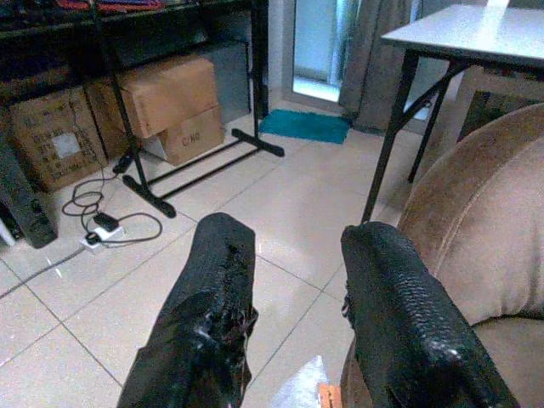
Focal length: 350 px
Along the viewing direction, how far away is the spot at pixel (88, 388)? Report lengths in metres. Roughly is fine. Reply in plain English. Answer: The estimated depth of the spot at pixel (88, 388) from the camera is 0.87 m.
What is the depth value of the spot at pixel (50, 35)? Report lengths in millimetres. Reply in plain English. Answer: The camera sees the spot at pixel (50, 35) at a depth of 1009 mm.
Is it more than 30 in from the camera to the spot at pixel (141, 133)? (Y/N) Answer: Y
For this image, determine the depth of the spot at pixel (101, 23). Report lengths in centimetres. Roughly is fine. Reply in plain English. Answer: In camera coordinates, the spot at pixel (101, 23) has a depth of 107 cm.
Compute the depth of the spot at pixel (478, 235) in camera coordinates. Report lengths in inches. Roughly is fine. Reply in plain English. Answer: Measured from the camera, the spot at pixel (478, 235) is 19 in away.
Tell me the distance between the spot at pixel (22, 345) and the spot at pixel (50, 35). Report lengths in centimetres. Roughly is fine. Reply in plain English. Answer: The straight-line distance between the spot at pixel (22, 345) and the spot at pixel (50, 35) is 89 cm.
